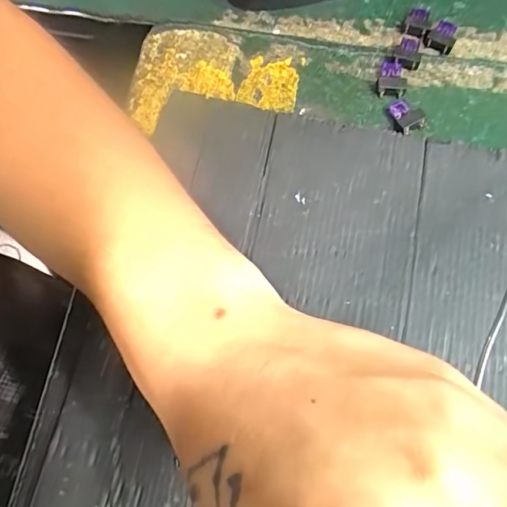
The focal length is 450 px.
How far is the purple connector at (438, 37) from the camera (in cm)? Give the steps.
Edges: (448, 21), (434, 50)
Actual size ≈ 1.9 cm
Apparent size = √((448 − 434)² + (50 − 21)²) = 32 px
Depth = focal length × actual size / apparent size = 450 × 1.9 / 32 = 26.7 cm
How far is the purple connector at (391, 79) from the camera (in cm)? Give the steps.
Edges: (396, 61), (397, 98)
Actual size ≈ 2.1 cm
Apparent size = √((397 − 396)² + (98 − 61)²) = 37 px
Depth = focal length × actual size / apparent size = 450 × 2.1 / 37 = 25.5 cm
